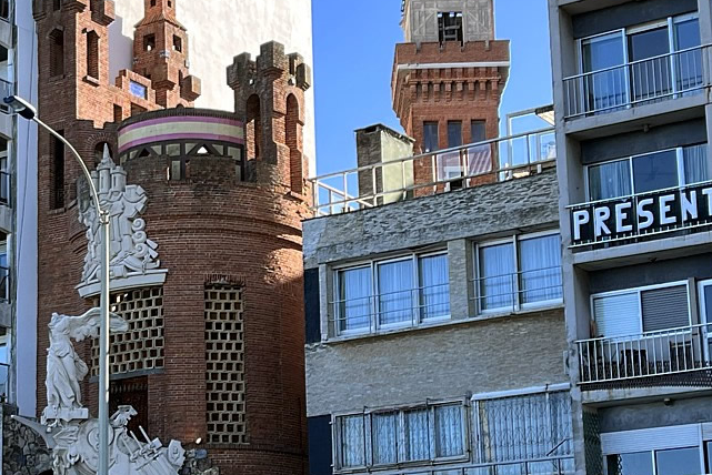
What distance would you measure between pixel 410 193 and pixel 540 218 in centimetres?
519

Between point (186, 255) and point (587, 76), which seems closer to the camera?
point (587, 76)

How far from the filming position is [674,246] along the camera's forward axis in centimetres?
3566

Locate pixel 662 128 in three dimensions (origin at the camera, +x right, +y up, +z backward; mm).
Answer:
(6681, 2389, -37337)

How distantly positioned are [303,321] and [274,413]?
109 inches

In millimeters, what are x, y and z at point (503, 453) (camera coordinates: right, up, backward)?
(3446, -5054, -39674)

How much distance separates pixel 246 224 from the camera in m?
45.9

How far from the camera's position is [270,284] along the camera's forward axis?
46093mm

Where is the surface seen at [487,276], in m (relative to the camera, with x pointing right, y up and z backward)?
(3.16, -0.95, -41.00)

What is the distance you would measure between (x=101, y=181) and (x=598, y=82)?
15.2m

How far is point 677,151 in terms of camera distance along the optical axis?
37.0 metres

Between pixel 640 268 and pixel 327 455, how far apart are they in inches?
393

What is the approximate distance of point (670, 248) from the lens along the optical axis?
35744mm

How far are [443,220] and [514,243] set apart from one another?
1.91 meters

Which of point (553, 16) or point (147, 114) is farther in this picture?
point (147, 114)

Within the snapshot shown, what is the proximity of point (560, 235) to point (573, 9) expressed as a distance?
5.16 m

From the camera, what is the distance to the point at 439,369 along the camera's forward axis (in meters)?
41.1

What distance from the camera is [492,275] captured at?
40915 millimetres

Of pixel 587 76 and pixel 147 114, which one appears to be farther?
pixel 147 114

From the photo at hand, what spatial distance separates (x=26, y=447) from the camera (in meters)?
47.4

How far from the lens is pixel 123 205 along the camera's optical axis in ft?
150
